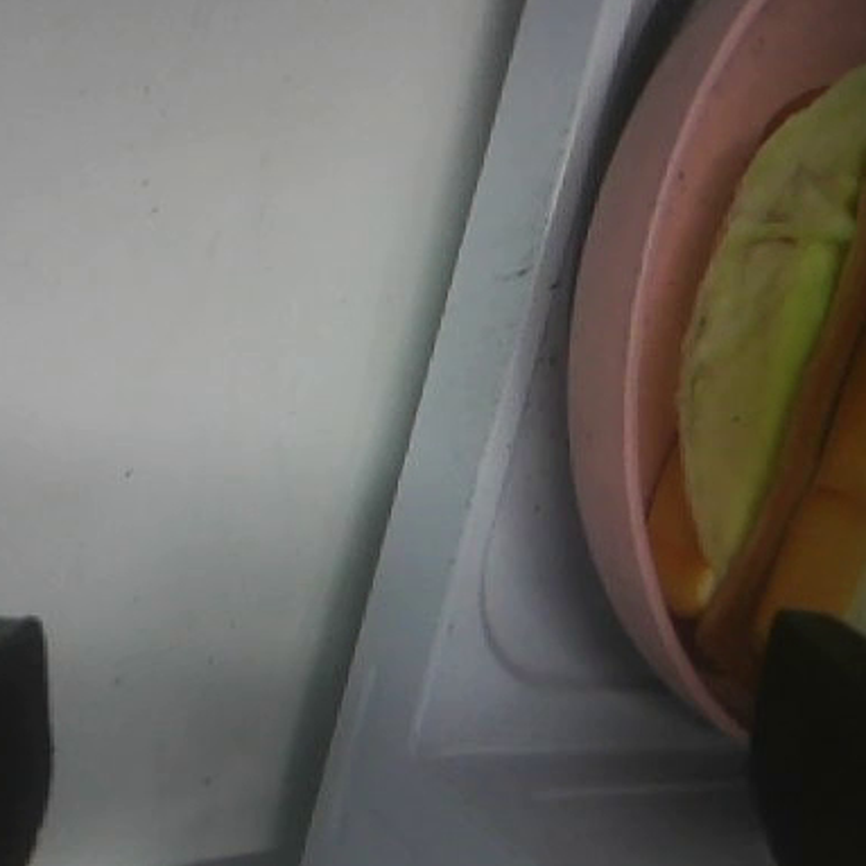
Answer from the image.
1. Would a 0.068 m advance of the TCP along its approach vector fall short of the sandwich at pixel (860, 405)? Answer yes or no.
Yes
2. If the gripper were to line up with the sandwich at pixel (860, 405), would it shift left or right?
right
